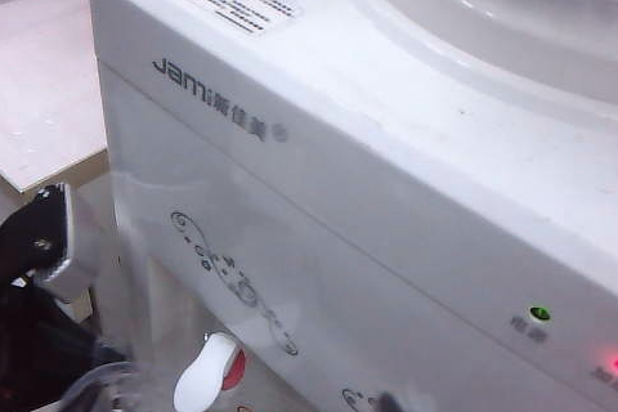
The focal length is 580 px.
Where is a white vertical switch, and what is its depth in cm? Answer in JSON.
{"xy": [205, 374], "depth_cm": 28.3}
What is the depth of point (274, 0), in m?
0.22
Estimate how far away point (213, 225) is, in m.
0.26
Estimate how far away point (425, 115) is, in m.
0.18
